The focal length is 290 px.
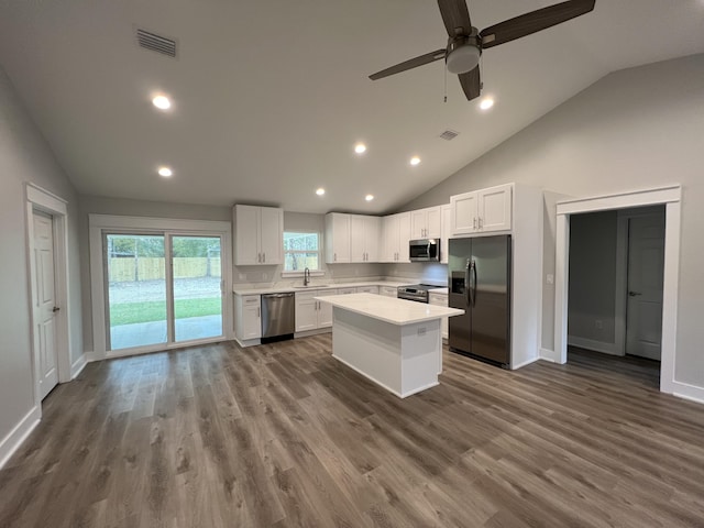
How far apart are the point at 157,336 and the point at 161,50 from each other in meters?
4.15

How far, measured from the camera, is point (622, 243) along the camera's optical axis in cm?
427

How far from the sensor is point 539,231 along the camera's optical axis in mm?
4070

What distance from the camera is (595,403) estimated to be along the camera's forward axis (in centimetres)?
293

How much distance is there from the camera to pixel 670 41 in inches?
112

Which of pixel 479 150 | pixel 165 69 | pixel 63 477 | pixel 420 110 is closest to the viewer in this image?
pixel 63 477

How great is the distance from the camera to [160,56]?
2.40m

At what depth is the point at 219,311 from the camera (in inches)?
207

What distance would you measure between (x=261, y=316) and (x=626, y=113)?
567 cm

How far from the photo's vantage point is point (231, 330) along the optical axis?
5289mm

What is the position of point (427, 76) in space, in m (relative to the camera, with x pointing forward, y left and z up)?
(3.10, -0.81, 2.01)

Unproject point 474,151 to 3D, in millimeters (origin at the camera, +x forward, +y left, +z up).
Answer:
(4773, -2018, 1855)

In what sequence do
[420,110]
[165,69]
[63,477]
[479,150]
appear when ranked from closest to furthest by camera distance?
1. [63,477]
2. [165,69]
3. [420,110]
4. [479,150]

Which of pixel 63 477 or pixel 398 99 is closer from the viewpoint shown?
pixel 63 477

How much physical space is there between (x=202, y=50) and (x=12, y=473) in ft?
11.4

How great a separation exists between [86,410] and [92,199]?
300cm

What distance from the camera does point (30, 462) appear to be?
215 centimetres

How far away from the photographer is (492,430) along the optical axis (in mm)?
2498

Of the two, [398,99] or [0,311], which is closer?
[0,311]

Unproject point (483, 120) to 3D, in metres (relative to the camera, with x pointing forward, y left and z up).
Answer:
(4.00, -1.81, 1.98)

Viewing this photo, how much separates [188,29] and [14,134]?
1817mm

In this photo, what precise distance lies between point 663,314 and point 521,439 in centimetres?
234

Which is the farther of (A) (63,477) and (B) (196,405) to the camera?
(B) (196,405)
